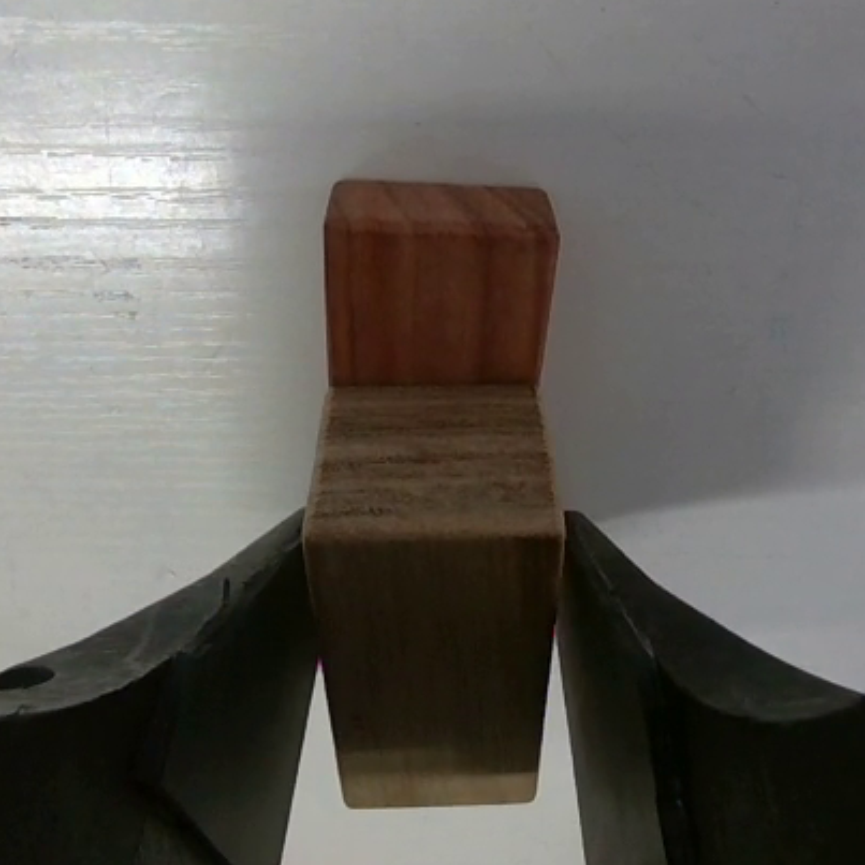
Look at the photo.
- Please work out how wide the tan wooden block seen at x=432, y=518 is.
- 3 cm
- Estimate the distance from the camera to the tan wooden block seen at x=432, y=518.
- 10 cm
